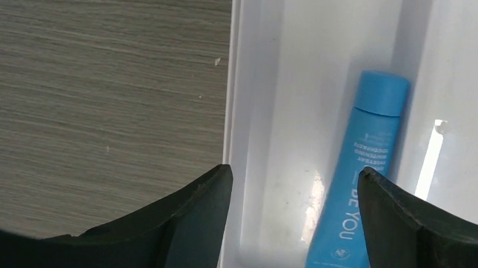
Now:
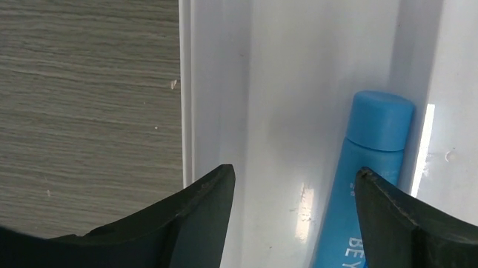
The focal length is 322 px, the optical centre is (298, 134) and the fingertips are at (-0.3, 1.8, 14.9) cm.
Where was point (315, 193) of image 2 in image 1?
[326, 155]
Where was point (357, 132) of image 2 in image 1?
[362, 100]
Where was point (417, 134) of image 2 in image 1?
[411, 108]
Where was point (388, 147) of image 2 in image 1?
[388, 113]
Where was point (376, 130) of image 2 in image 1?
[378, 98]
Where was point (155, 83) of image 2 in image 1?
[202, 60]
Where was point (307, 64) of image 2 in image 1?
[325, 47]
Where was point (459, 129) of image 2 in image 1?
[446, 106]
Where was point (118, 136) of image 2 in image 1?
[169, 103]
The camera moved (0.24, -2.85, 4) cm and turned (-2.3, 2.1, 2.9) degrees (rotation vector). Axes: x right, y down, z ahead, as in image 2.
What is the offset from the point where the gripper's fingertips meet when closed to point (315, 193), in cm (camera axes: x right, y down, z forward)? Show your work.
Match in image 1: (326, 155)
Lens distortion: small
Without the rotation = (326, 155) rotated by (2.3, -2.1, -2.9) degrees = (315, 141)
Shift in y = 141 - 193 = -52 px
Pixels from centre = 141 - 134 = 7 px
Depth = (focal length * move down - pixels from centre * move ahead) / shift = (322 * (-2.85) - 7 * 4) / (-52) = (-917.7 - 28) / (-52) = -945.7 / (-52) = 18.2 cm
Right of the camera = (x - centre x) * depth / focal length = (315 - 298) * 18.2 / 322 = 1.0 cm
Down from the camera = (y - centre y) * depth / focal length = (193 - 134) * 18.2 / 322 = 3.3 cm
Offset = (right, down, depth) - fingertips = (1.0, 3.3, 18.2) - (-0.3, 1.8, 14.9) = (1.3, 1.5, 3.3) cm
Between the fingers? no
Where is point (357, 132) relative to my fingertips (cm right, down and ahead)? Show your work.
Match in image 1: (362, 100)
Lens distortion: small
Without the rotation = (362, 100) rotated by (2.3, -2.1, -2.9) degrees = (348, 84)
Shift in y = 84 - 132 = -48 px
Pixels from centre = 84 - 134 = -50 px
Depth = (focal length * move down - pixels from centre * move ahead) / shift = (322 * (-2.85) - (-50) * 4) / (-48) = (-917.7 - (-200)) / (-48) = -717.7 / (-48) = 15.0 cm
Right of the camera = (x - centre x) * depth / focal length = (357 - 298) * 15.0 / 322 = 2.7 cm
Down from the camera = (y - centre y) * depth / focal length = (132 - 134) * 15.0 / 322 = -0.1 cm
Offset = (right, down, depth) - fingertips = (2.7, -0.1, 15.0) - (-0.3, 1.8, 14.9) = (3.0, -1.9, 0.1) cm
Between the fingers? maybe
